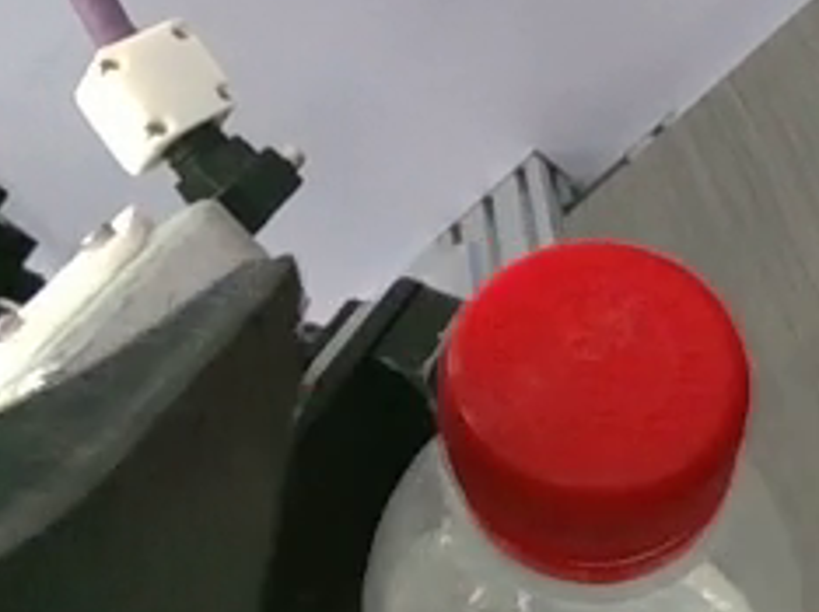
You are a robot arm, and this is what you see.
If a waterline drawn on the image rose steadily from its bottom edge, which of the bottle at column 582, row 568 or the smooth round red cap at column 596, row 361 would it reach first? the bottle
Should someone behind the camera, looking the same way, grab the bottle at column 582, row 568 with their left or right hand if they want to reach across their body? left
